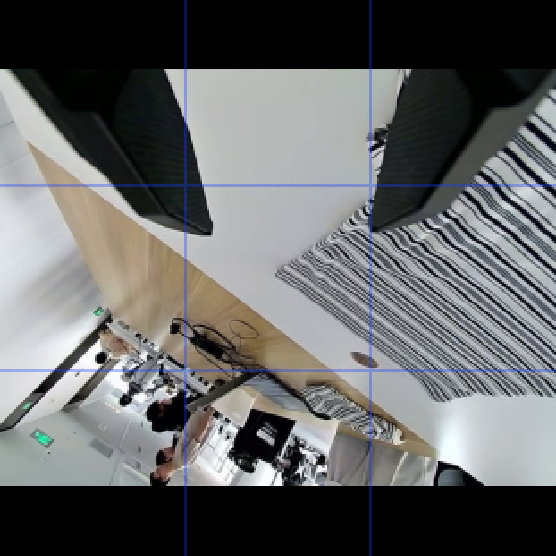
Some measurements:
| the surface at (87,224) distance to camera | 0.595 metres |
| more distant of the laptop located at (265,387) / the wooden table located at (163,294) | The laptop |
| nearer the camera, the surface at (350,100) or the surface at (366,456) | The surface at (350,100) |
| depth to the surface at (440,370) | 0.353 metres |
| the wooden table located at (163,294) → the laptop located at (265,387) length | 0.418 metres |
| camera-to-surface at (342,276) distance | 0.308 metres |
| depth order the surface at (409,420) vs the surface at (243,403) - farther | The surface at (243,403) |
